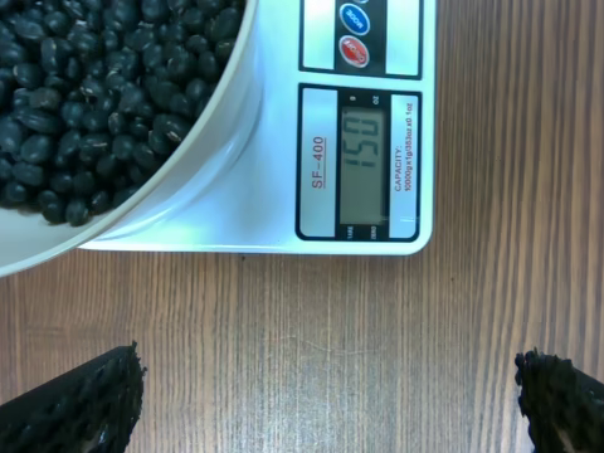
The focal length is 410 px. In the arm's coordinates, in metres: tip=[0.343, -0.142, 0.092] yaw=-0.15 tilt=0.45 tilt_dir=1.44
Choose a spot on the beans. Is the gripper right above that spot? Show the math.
Beans: pixel (63, 88)
Spot straight below the gripper: (341, 295)
Offset right in the image ≈ -0.097 m
Offset up in the image ≈ 0.081 m
Image right, in the arm's axes = (cos(yaw), sin(yaw)) = (cos(-0.15), sin(-0.15)) = (0.989, -0.149)
Image up, in the arm's axes = (-sin(yaw), cos(yaw)) = (0.149, 0.989)
Move = offset right * image right + offset up * image up = -0.097 * (0.989, -0.149) + 0.081 * (0.149, 0.989) = (-0.084, 0.095) m
New position = tip + move = (0.343, -0.142) + (-0.084, 0.095) = (0.259, -0.047) m
Distance to move = sqrt((-0.084)^2 + 0.095^2) = 0.127 m
Lined up (within 0.02 m)? 0.127 >= 0.02, so no
